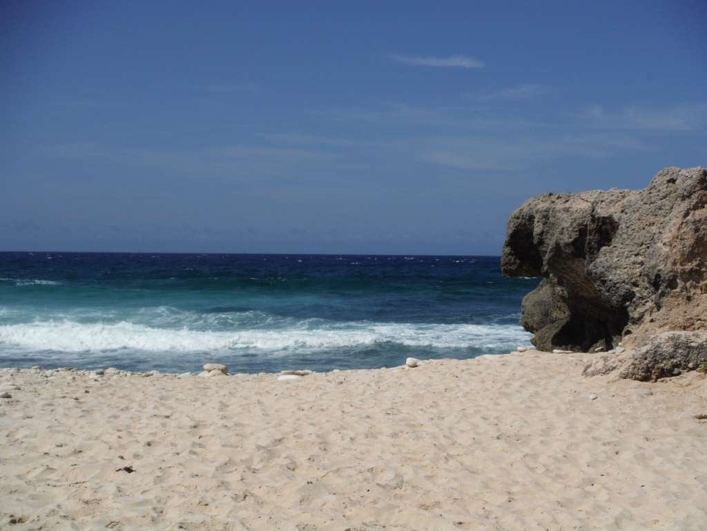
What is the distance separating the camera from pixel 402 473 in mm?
4246

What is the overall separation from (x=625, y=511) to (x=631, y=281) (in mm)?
4368

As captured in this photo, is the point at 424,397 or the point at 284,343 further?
the point at 284,343

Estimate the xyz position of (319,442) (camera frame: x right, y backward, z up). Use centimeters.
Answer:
(-29, -480, -148)

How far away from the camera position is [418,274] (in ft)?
142

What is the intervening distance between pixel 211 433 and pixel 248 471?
95 centimetres

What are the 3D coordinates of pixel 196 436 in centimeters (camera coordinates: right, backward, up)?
(-135, -492, -146)

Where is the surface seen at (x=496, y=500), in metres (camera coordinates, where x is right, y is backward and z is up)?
(0.95, -3.83, -1.57)

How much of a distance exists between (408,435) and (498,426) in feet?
2.86

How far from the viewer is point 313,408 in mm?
5953

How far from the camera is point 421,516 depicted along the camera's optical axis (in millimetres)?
3600

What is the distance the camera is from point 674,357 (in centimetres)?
599

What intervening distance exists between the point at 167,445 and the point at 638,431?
4.04 meters

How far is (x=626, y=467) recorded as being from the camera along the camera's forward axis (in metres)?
4.37

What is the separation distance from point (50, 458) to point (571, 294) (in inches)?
298

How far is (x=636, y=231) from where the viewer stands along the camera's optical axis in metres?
7.37

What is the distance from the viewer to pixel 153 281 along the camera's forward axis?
32062 mm

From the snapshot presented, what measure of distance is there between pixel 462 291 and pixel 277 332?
15004 millimetres

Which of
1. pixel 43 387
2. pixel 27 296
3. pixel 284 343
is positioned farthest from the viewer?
pixel 27 296

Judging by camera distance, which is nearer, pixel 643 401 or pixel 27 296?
pixel 643 401

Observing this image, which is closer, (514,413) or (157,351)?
(514,413)

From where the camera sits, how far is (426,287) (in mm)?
31297

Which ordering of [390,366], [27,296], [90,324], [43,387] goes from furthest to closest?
[27,296] > [90,324] > [390,366] > [43,387]
